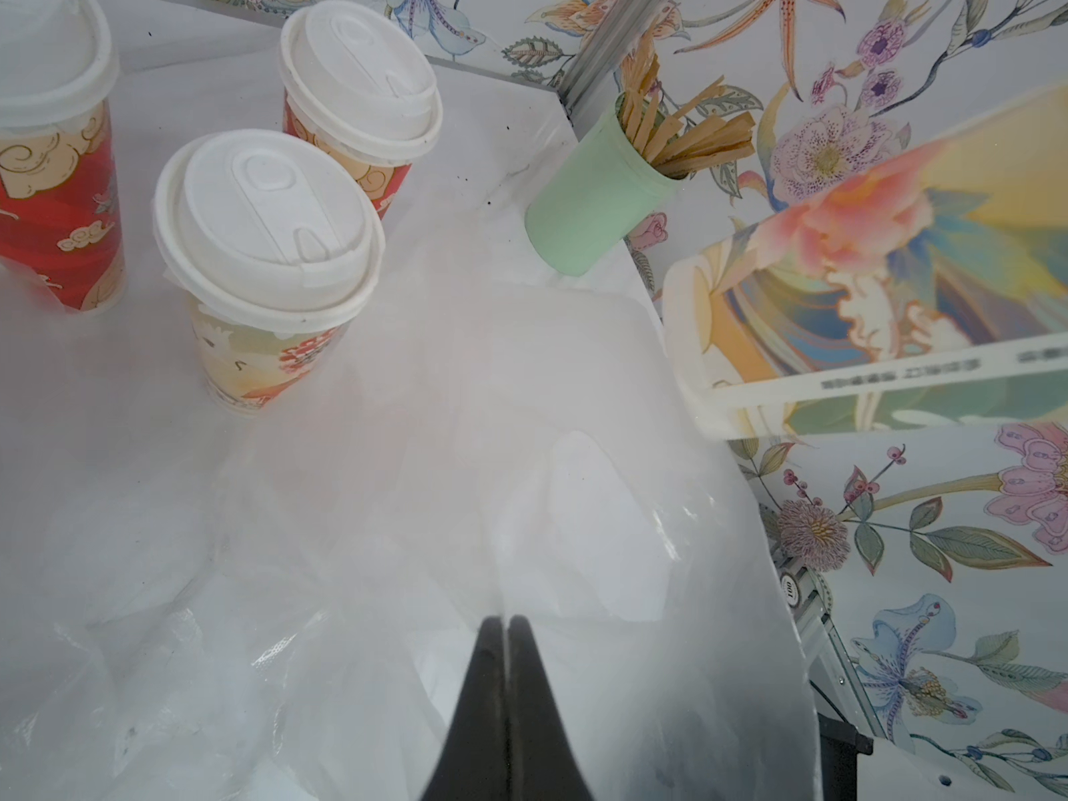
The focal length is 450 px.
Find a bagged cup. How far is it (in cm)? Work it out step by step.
Location: (266, 223)
Opposite edges: (186, 291), (376, 216)
Apparent span = sqrt((376 - 186)^2 + (291 - 216)^2) = 204 px
Physical span: about 8.0 cm
Distance = focal length * physical span / apparent span = 450 * 8.0 / 204 = 17.6 cm
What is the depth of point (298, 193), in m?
0.190
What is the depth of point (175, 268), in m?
0.168
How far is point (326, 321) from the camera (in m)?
0.193
